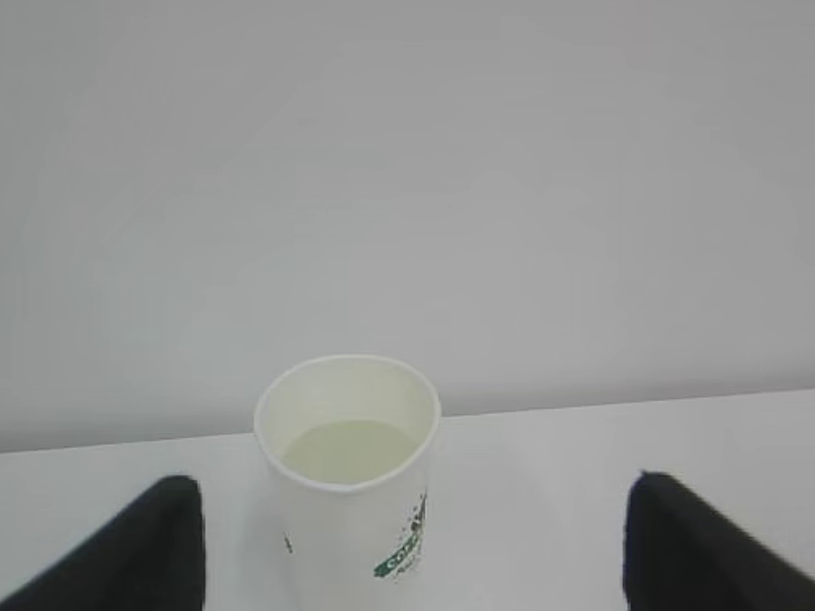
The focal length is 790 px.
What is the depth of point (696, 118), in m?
0.436
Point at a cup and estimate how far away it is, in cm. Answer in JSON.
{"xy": [346, 424], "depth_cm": 39.3}
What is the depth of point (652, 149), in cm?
44.4
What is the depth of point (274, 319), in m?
0.490
